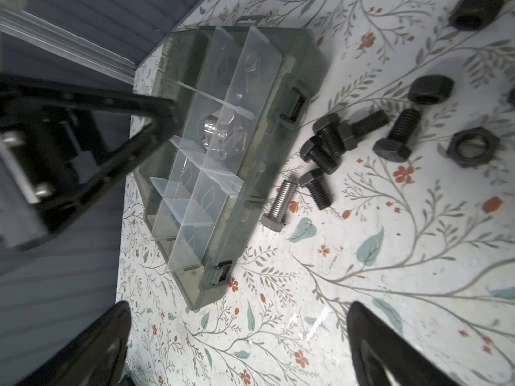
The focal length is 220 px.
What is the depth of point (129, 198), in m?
0.581
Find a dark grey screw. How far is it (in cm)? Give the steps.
Position in the image: (311, 151)
Opposite edges: (306, 141), (328, 174)
Apparent size = sqrt((328 - 306)^2 + (174 - 141)^2) = 40 px
True size: about 3.4 cm
Distance = focal length * true size / apparent size = 220 * 3.4 / 40 = 18.7 cm
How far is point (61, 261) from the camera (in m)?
0.583
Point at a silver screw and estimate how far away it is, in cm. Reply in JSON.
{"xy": [44, 190], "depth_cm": 9.1}
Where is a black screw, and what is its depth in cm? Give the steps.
Position in the image: (311, 181)
Opposite edges: (307, 172), (326, 207)
Apparent size = sqrt((326 - 307)^2 + (207 - 172)^2) = 40 px
True size: about 3.4 cm
Distance = focal length * true size / apparent size = 220 * 3.4 / 40 = 18.7 cm
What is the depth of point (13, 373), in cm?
52.3
